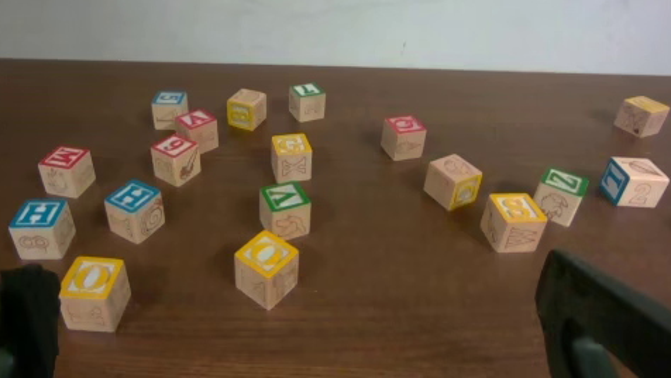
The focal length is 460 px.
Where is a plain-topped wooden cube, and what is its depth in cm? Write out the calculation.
Position in the image: (454, 178)
Endpoints: (429, 166), (475, 198)
Apparent size = √((475 − 429)² + (198 − 166)²) = 56 px
True size ≈ 4.7 cm
Depth = focal length × true size ÷ apparent size = 460 × 4.7 ÷ 56 = 38.6 cm
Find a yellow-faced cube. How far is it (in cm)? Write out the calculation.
Position in the image: (513, 222)
Endpoints: (513, 193), (513, 251)
Apparent size = 251 − 193 = 58 px
True size ≈ 4.2 cm
Depth = focal length × true size ÷ apparent size = 460 × 4.2 ÷ 58 = 33.3 cm
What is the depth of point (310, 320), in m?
0.28
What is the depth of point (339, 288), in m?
0.30
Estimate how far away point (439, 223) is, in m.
0.36
